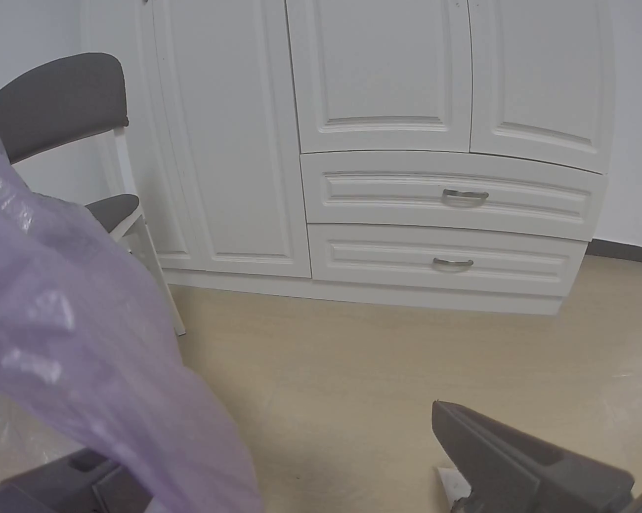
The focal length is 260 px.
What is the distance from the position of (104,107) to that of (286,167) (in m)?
0.456

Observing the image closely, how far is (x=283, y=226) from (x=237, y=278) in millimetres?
283

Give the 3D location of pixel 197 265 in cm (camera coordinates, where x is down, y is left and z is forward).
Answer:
(2.7, 44.5, 87.2)

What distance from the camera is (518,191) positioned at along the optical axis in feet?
1.701

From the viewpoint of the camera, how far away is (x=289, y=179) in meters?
0.655

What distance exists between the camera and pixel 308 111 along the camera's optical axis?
567 mm

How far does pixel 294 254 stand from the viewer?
0.758 m

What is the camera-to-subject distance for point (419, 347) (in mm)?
605

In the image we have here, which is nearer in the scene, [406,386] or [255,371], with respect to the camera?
[406,386]

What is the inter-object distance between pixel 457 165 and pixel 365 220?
0.849 ft

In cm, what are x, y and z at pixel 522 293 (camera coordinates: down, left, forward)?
(9.5, -58.4, 62.4)

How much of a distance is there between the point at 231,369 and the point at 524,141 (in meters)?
0.883

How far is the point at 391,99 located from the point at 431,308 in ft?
1.892

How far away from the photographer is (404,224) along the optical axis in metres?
0.634

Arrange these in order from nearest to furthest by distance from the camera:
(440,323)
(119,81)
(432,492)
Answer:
(432,492) → (119,81) → (440,323)

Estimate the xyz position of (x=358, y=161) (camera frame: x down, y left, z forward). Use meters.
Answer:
(-0.225, -0.088, 0.590)

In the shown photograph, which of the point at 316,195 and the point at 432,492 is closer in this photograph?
the point at 432,492

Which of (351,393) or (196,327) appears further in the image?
(196,327)

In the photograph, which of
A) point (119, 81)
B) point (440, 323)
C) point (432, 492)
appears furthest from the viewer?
point (440, 323)

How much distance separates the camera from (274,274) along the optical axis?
81.0cm

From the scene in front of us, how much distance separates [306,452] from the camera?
15.17 inches

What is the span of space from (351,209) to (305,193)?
4.95 inches

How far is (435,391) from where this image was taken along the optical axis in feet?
1.578
